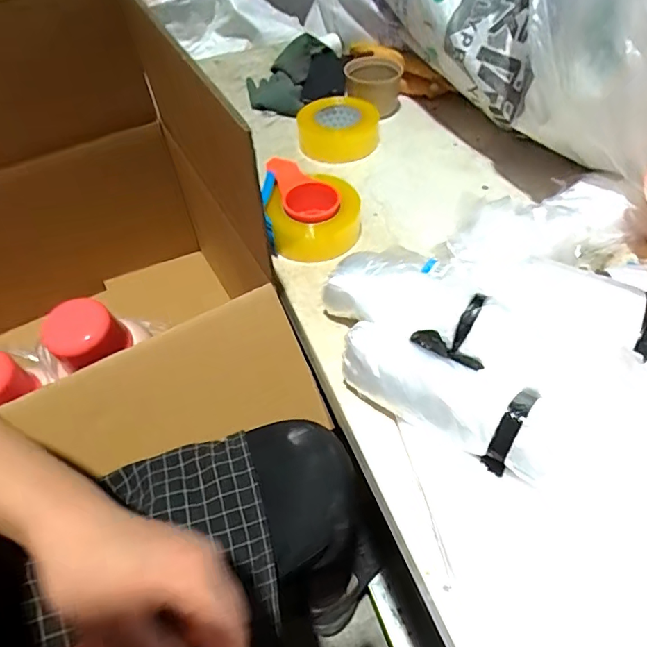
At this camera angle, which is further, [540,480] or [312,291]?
[312,291]

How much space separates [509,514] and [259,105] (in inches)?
30.50

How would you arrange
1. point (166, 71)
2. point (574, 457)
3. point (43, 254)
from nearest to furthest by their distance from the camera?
point (574, 457), point (166, 71), point (43, 254)

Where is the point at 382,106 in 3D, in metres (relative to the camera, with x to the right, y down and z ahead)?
(0.102, -0.379, 0.846)

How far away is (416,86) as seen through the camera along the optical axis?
2.919ft

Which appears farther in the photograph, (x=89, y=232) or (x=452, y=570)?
(x=89, y=232)

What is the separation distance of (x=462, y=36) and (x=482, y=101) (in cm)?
10.3

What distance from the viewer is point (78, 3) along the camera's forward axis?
54.5 centimetres

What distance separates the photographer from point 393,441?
50.6 cm

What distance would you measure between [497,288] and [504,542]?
0.812 feet

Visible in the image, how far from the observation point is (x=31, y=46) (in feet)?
2.024

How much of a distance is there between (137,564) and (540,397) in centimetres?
37.0

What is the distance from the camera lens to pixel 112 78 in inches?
28.40

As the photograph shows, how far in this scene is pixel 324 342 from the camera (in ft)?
1.856

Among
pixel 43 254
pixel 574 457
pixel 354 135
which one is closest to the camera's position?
pixel 574 457

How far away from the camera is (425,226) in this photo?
0.695 metres

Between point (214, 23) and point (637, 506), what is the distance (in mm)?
1117

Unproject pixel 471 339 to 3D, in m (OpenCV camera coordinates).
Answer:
(0.151, 0.016, 0.495)

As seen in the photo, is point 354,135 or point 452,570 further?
point 354,135

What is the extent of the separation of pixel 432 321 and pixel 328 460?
0.179 m

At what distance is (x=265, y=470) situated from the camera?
433 mm

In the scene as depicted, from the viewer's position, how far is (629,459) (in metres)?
0.436

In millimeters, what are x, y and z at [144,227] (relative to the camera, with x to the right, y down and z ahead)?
(-335, -179, 904)
